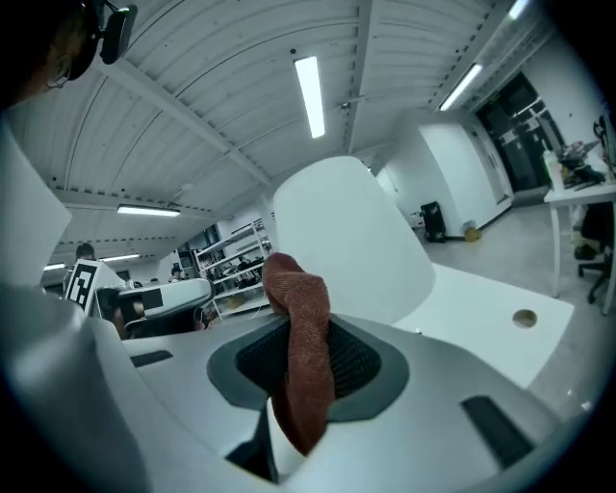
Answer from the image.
### How far into the scene is the surface at (432, 203), counting from the camera?
[1] 47 feet
[2] 8 feet
[3] 26 feet
[4] 15 feet
2

### Find the depth of the surface at (418, 155).
[1] 5 feet
[2] 8 feet
2

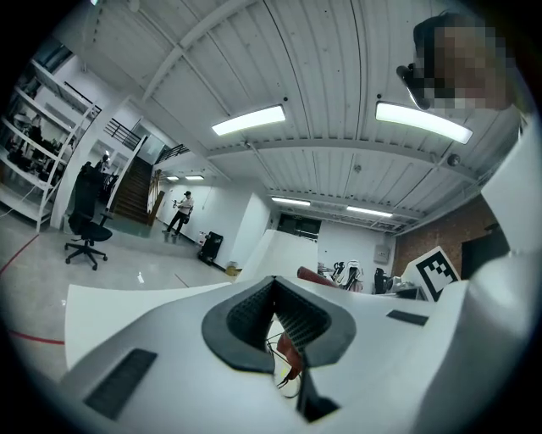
### How far into the scene is the surface at (195, 183), counting from the camera?
[1] 38 feet
[2] 60 feet
[3] 25 feet
[4] 16 feet
4

### Find the depth of the surface at (177, 247).
[1] 17 feet
[2] 10 feet
2

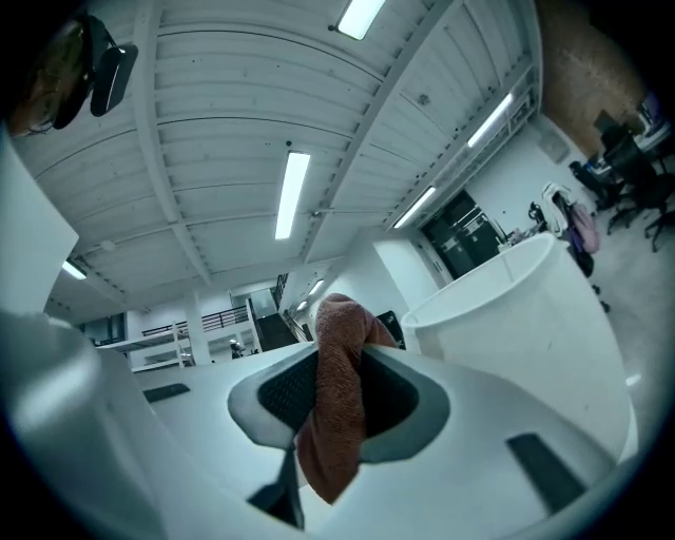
### How far into the scene is the surface at (482, 228), counting from the camera?
[1] 5 feet
[2] 1 foot
[3] 11 feet
[4] 2 feet
3

### Find the depth of the surface at (371, 262).
[1] 12 feet
[2] 21 feet
1

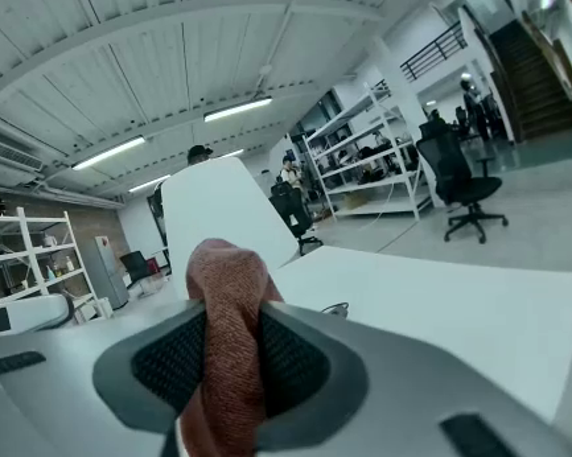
### How far into the scene is the surface at (258, 42), counting from the camera?
[1] 3 feet
[2] 6 feet
[3] 13 feet
2

### Find the depth of the surface at (393, 143).
[1] 18 feet
[2] 8 feet
2

